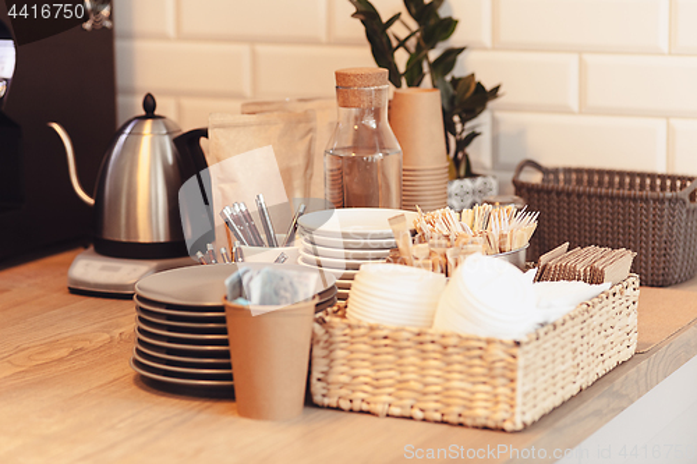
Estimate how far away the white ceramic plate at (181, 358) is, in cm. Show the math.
Endpoints: (136, 348), (230, 360)
Physical size ~ 12.9 cm
Size in the image = sqrt((230 - 136)**2 + (360 - 348)**2) = 95 px
Focal length ~ 1930 px
Distance from the camera = focal length * physical size / size in the image = 1930 * 12.9 / 95 = 262.1 cm
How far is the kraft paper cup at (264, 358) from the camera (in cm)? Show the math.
Endpoints: (270, 310), (270, 420)
Physical size ~ 14.4 cm
Size in the image = 420 - 310 = 110 px
Distance from the camera = focal length * physical size / size in the image = 1930 * 14.4 / 110 = 252.7 cm
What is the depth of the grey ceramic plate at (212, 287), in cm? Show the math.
Endpoints: (136, 284), (334, 284)
Physical size ~ 27.5 cm
Size in the image = 334 - 136 = 198 px
Distance from the camera = focal length * physical size / size in the image = 1930 * 27.5 / 198 = 268.1 cm
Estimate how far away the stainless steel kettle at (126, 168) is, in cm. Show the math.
Endpoints: (148, 93), (147, 259)
Physical size ~ 26.0 cm
Size in the image = sqrt((148 - 147)**2 + (259 - 93)**2) = 166 px
Distance from the camera = focal length * physical size / size in the image = 1930 * 26.0 / 166 = 302.3 cm
